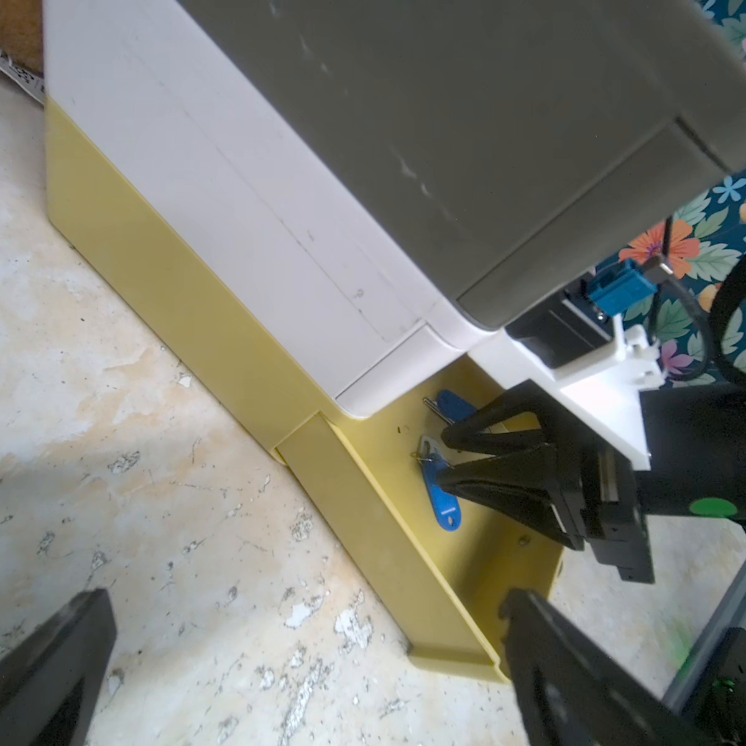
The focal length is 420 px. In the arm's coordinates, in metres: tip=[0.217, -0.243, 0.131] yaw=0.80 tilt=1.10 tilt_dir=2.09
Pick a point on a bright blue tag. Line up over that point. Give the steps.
Bright blue tag: at (444, 506)
Spot straight below the gripper: (185, 631)
Error right in the image ~ 0.154 m
Error up in the image ~ 0.068 m
Image right, in the arm's axes = (cos(yaw), sin(yaw)) = (cos(0.80), sin(0.80)) = (0.697, 0.717)
Image up, in the arm's axes = (-sin(yaw), cos(yaw)) = (-0.717, 0.697)
Move = error right * image right + error up * image up = 0.154 * (0.697, 0.717) + 0.068 * (-0.717, 0.697) = (0.059, 0.158) m
New position = tip + move = (0.217, -0.243) + (0.059, 0.158) = (0.276, -0.085) m
Distance to move = sqrt(0.059**2 + 0.158**2) = 0.169 m
Already lined up (within 0.02 m)? 0.169 >= 0.02, so no
